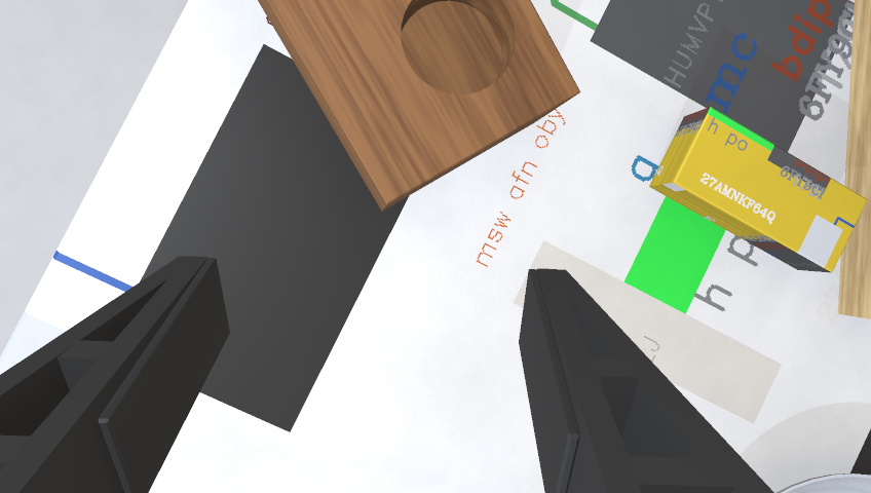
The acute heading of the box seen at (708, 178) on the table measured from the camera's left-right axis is 27°.
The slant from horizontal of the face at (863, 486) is 32°.
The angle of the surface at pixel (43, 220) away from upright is 90°.
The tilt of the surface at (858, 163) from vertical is 0°.
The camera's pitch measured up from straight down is 7°.
